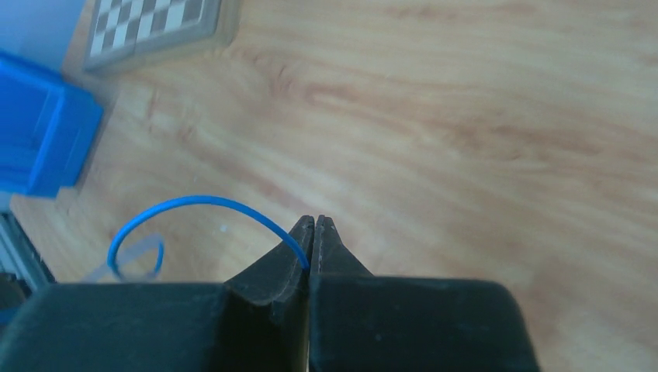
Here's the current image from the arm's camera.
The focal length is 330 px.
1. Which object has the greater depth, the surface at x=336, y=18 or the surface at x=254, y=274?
surface at x=336, y=18
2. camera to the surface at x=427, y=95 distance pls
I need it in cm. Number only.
23.6
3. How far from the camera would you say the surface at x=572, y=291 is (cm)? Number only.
17.7
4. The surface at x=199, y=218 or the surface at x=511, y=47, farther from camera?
surface at x=199, y=218
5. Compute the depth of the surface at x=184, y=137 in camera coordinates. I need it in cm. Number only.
37.1
